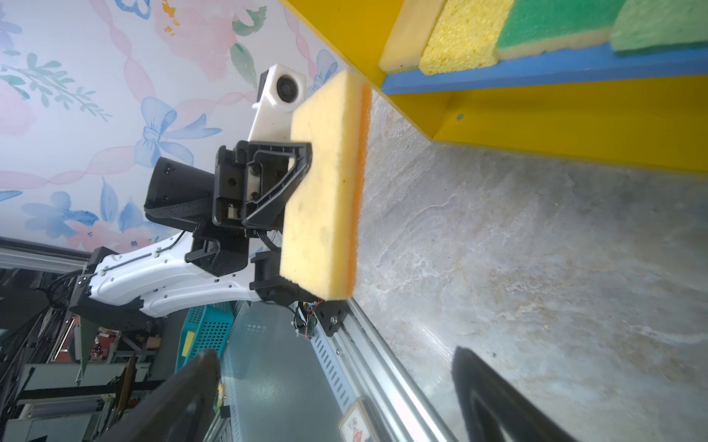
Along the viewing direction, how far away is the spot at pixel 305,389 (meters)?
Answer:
0.481 meters.
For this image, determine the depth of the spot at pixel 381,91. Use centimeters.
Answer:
32.5 centimeters.
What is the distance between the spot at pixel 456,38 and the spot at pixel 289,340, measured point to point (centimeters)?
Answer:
57.5 centimeters.
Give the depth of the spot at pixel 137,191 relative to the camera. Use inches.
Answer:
22.7 inches.
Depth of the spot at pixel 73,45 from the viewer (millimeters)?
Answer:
434 millimeters.
